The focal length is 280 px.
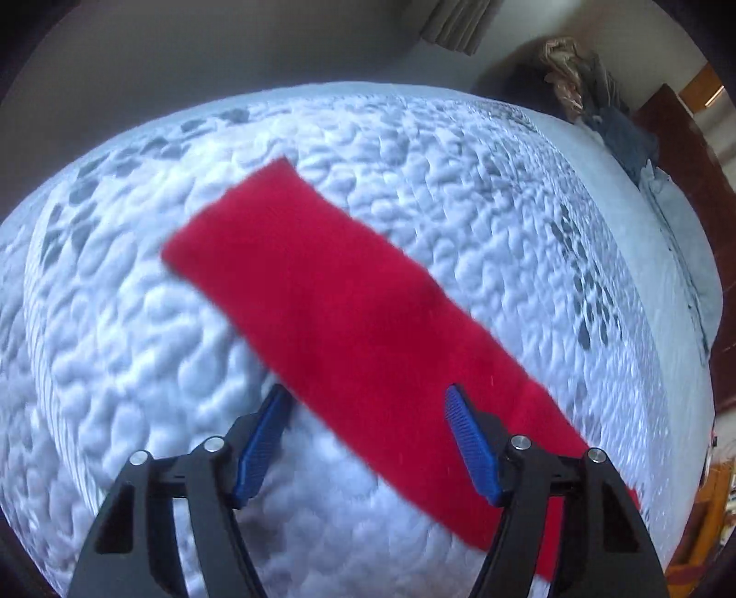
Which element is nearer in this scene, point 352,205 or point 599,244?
point 352,205

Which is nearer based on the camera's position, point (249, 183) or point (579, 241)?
point (249, 183)

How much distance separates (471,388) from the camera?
0.469 feet

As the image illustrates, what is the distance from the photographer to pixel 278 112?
0.525ft

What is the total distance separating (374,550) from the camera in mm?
99

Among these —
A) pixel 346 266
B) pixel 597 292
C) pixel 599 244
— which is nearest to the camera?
pixel 346 266

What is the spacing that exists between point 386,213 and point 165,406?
14.8 centimetres

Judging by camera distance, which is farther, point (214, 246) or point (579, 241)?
point (579, 241)

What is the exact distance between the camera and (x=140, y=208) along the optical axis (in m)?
0.101

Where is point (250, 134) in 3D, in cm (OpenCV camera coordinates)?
(-7.4, -11.3, 14.2)

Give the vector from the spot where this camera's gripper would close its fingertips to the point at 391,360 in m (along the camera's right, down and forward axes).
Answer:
(0.012, -0.013, 0.000)

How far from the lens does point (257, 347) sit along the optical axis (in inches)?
4.30

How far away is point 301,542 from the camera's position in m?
0.090

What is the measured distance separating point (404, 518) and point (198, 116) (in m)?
0.283

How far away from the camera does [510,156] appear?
0.241 meters

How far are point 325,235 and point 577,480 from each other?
0.146m

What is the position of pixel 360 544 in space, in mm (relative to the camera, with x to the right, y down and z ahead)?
(-3, 107, 98)

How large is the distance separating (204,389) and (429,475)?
0.362ft

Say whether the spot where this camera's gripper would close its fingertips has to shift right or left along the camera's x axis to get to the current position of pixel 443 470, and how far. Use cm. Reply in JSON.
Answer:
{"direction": "right", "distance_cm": 3.9}

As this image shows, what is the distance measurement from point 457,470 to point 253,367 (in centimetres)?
11.2

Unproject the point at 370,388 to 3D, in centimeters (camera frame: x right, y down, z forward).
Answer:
(0.1, 3.4, 12.3)

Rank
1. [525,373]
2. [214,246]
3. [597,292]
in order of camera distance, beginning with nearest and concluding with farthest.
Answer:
[214,246] < [525,373] < [597,292]

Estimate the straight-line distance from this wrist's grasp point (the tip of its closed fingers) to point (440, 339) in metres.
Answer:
0.046

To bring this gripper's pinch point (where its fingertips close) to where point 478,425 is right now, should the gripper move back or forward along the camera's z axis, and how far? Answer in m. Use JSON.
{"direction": "back", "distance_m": 0.047}

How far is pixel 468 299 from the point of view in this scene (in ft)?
0.524

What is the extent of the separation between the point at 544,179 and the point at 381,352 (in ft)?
0.995

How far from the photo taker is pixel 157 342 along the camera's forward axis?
3.61 inches
